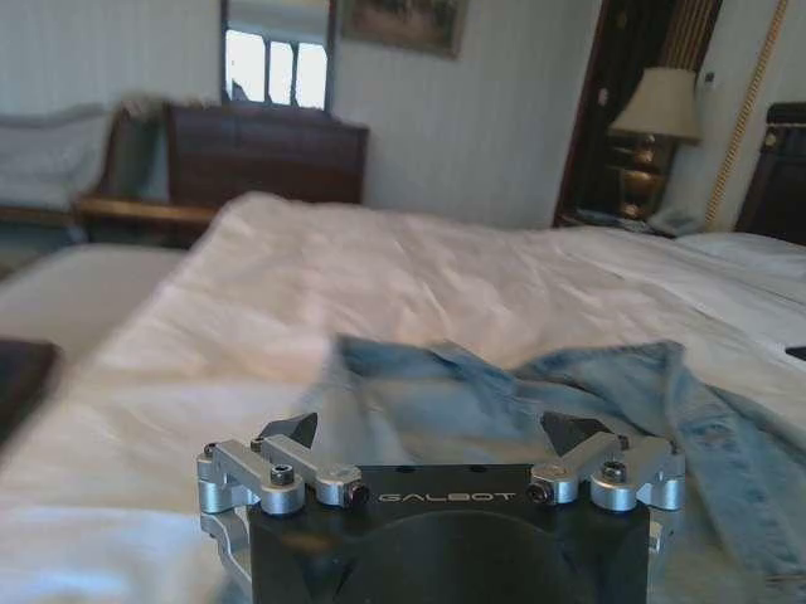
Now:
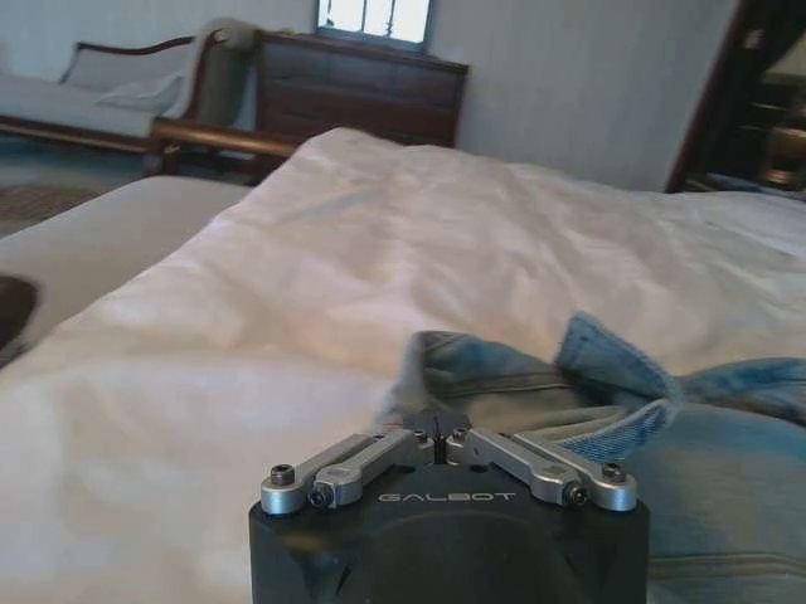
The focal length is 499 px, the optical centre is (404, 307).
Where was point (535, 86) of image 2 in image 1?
[430, 140]
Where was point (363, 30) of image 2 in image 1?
[268, 99]
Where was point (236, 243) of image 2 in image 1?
[188, 305]
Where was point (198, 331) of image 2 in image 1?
[176, 368]
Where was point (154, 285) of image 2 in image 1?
[135, 340]
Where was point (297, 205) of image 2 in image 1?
[229, 271]
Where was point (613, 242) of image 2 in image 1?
[482, 278]
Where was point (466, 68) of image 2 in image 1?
[366, 131]
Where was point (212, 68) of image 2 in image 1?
[123, 139]
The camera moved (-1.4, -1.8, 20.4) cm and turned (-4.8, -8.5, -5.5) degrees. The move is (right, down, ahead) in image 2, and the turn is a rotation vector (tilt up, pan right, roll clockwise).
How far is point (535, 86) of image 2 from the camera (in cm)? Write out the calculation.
In image 1: (430, 140)
Lens distortion: small
Without the rotation = (430, 140) rotated by (4.8, 8.5, 5.5) degrees = (526, 95)
Disparity in x = 526 − 535 = -9 px, too small to triangulate
Estimated depth ≈ 323.2 cm
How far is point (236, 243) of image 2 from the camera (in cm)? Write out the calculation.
In image 1: (188, 305)
Lens distortion: small
Without the rotation = (188, 305) rotated by (4.8, 8.5, 5.5) degrees = (273, 248)
Disparity in x = 273 − 236 = 37 px
Pixels from centre = 273 − 404 = -131 px
Depth = (focal length × move right − pixels from centre × move ahead) ÷ disparity = (499 × (-1.4) − (-131) × 20.4) ÷ 37 = (-698.6 − (-2672.4)) ÷ 37 = 1973.8 ÷ 37 = 53.3 cm
